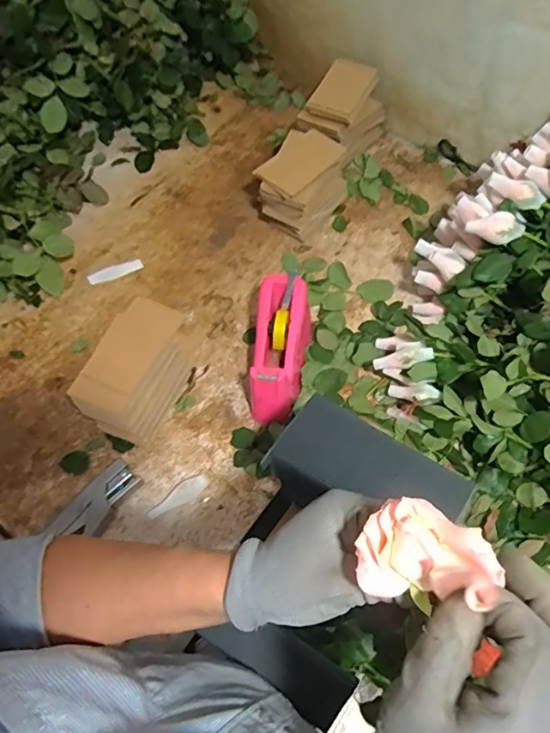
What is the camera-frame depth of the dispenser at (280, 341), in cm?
73.0
